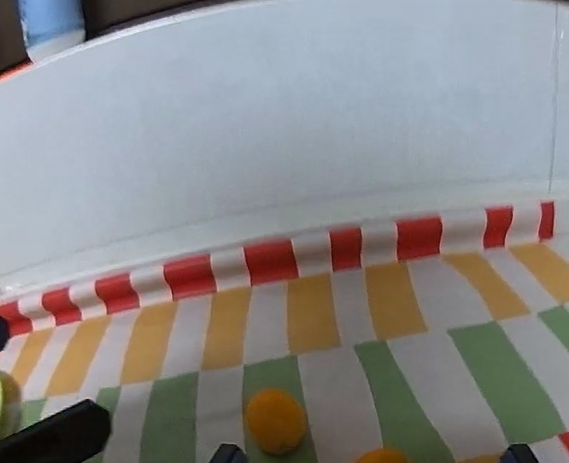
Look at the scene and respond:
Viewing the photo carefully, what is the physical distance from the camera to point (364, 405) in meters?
0.25

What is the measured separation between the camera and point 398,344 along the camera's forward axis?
0.973ft

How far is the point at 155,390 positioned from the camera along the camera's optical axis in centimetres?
29.8

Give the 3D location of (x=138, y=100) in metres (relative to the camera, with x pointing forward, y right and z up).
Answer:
(0.365, -0.128, 0.116)

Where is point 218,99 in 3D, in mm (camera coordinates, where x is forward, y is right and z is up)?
(369, -59, 112)

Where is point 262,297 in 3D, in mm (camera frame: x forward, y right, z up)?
(386, -19, -56)

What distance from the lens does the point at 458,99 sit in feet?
1.23

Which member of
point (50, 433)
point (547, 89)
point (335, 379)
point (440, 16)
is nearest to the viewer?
point (50, 433)

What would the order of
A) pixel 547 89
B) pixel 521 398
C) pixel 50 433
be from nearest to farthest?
pixel 50 433, pixel 521 398, pixel 547 89

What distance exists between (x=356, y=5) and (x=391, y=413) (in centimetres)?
31.4

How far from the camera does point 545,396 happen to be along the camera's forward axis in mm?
223

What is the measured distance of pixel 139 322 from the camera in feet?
1.27

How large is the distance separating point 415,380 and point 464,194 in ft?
0.70

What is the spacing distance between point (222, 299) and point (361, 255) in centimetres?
13.0

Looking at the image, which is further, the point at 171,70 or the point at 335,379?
the point at 171,70

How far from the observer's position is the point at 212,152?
1.268 ft

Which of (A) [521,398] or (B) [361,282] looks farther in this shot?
(B) [361,282]

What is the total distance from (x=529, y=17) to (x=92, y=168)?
0.41 m

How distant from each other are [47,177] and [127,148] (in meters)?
0.09

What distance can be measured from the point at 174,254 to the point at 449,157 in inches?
10.48

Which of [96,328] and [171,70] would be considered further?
[96,328]

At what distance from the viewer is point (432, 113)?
379mm

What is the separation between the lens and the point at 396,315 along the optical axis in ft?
1.08
